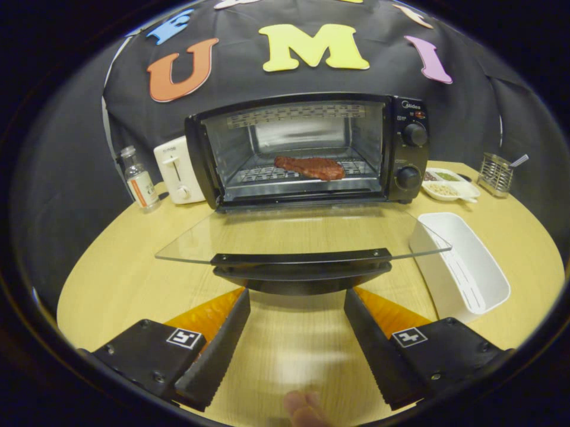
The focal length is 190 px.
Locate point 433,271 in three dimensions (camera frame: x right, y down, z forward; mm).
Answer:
(145, 66, 137)

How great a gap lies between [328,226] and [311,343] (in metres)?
0.17

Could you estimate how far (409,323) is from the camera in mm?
72

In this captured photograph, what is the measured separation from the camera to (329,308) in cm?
15.3

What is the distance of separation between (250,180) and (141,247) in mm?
249

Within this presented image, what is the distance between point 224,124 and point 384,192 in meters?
0.29

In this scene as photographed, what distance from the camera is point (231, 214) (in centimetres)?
31.9

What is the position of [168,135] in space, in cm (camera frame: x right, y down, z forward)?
(-43.9, -33.2, 55.5)

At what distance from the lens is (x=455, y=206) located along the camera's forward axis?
248 mm

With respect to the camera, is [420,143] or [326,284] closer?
[326,284]

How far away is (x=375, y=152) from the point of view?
25.7cm

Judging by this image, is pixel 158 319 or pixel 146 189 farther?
pixel 146 189

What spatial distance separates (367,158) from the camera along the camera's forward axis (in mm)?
298

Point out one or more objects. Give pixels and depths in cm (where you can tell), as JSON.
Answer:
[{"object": "desk", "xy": [115, 279]}, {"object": "toaster oven", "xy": [308, 148], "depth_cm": 43.6}, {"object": "glass door", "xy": [299, 234]}]

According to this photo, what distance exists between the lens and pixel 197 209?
0.36 m

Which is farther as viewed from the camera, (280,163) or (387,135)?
(280,163)

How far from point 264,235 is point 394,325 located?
0.684ft

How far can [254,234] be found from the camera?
0.868ft
